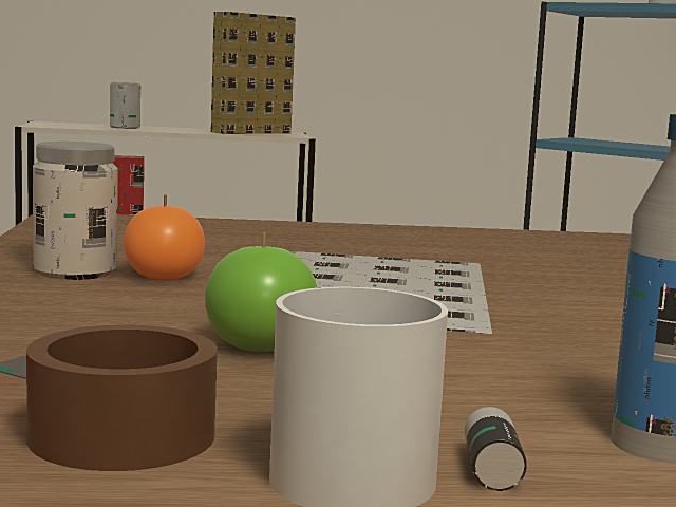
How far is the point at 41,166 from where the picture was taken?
36.05 inches

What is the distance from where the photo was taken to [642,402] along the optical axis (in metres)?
0.55

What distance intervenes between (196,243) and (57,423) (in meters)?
0.42

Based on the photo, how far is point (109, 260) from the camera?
0.94 meters

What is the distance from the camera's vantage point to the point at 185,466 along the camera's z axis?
0.52 metres

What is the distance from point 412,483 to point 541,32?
1384 mm

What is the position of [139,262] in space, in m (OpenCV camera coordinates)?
(-0.171, 0.008, 0.918)

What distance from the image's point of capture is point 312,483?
1.558 ft

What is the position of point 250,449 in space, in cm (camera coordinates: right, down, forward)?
(-4.5, 10.1, 54.7)

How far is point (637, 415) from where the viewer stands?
557 mm

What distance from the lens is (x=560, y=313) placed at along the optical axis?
34.99 inches

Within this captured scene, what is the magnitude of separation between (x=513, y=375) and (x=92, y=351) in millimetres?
280

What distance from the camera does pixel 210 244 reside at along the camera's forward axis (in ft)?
3.73

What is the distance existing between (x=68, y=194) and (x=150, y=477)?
457mm

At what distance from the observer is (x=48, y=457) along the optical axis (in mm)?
519

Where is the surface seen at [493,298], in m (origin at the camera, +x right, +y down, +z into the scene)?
(0.139, 0.040, 0.935)
